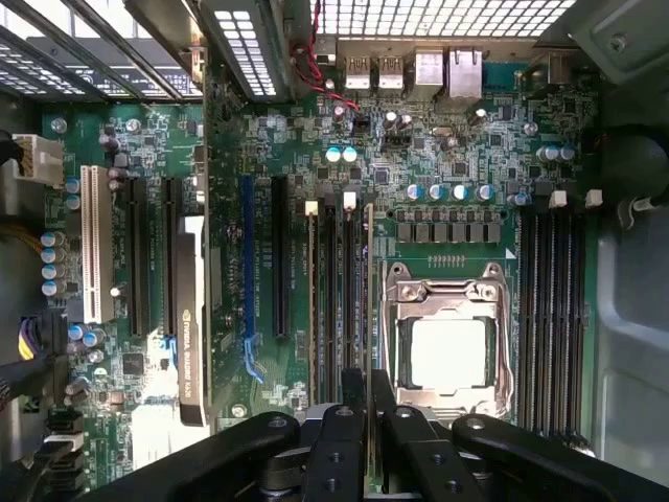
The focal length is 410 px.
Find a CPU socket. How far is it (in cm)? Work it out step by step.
Location: (446, 360)
Opposite edges: (444, 279), (450, 421)
Span in the image = √((450 − 444)² + (421 − 279)²) = 142 px
Physical span ≈ 8.3 cm
Depth = focal length × physical span ÷ span in the image = 410 × 8.3 ÷ 142 = 24.0 cm
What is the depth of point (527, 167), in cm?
23.8
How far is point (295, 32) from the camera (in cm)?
18.7
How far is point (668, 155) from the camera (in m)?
0.19
